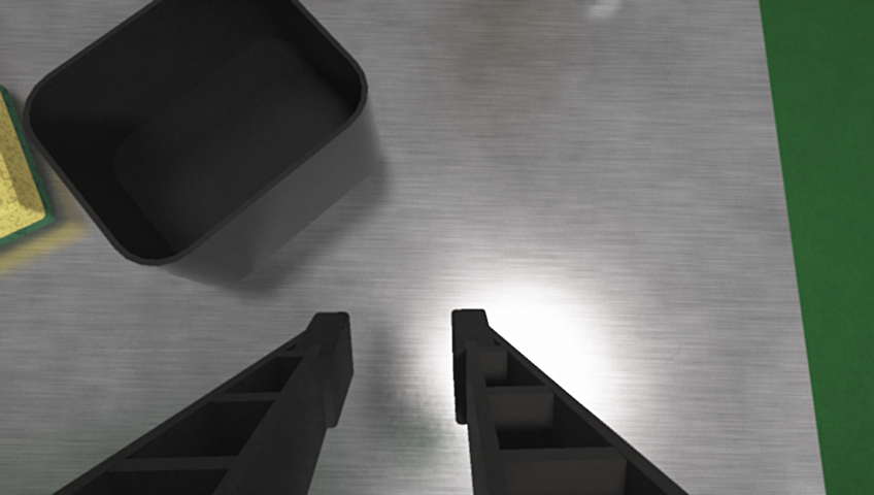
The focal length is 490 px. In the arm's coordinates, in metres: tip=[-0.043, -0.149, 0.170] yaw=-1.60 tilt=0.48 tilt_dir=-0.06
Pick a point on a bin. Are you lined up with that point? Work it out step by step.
Bin: at (207, 132)
Spot straight below the gripper: (417, 348)
Error right in the image ≈ -0.115 m
Error up in the image ≈ 0.120 m
Image right, in the arm's axes = (cos(yaw), sin(yaw)) = (cos(-1.60), sin(-1.60)) = (-0.029, -1.000)
Image up, in the arm's axes = (-sin(yaw), cos(yaw)) = (1.000, -0.029)
Move = error right × image right + error up × image up = -0.115 × (-0.029, -1.000) + 0.120 × (1.000, -0.029) = (0.123, 0.112) m
Goal = tip + move = (-0.043, -0.149) + (0.123, 0.112) = (0.080, -0.037) m
Distance to move = √(0.123² + 0.112²) = 0.166 m
Lined up (within 0.02 m)? 0.166 ≥ 0.02, so no
